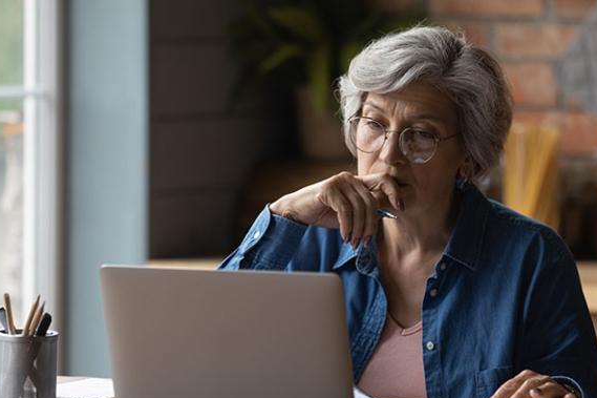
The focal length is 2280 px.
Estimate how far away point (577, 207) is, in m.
6.33
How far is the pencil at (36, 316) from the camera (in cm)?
324.6
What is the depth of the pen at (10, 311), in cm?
327.8
